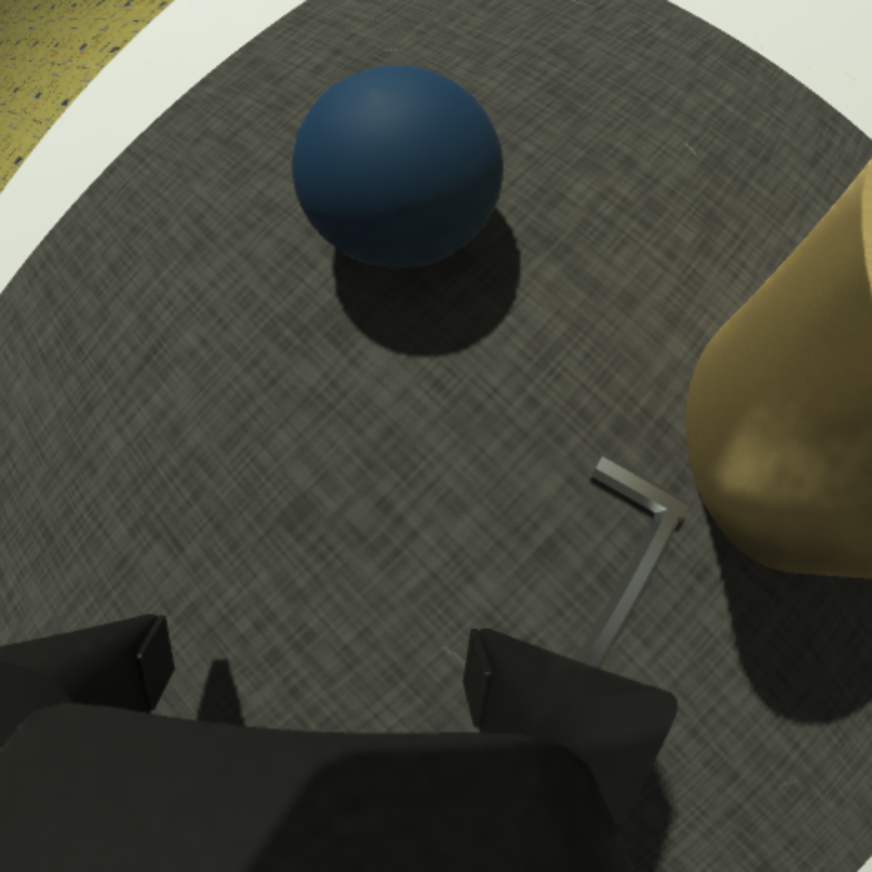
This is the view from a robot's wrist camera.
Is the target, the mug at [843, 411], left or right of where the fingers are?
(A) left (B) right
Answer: B
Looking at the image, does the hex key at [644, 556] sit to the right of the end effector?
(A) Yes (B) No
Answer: A
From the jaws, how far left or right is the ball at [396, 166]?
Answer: 19 mm right
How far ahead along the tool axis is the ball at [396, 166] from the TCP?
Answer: 10 mm
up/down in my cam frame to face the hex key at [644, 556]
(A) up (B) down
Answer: A
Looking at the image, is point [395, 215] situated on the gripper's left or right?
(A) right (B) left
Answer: A
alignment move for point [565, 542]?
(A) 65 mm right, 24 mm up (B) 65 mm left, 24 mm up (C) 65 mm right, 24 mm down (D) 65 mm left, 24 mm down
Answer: A
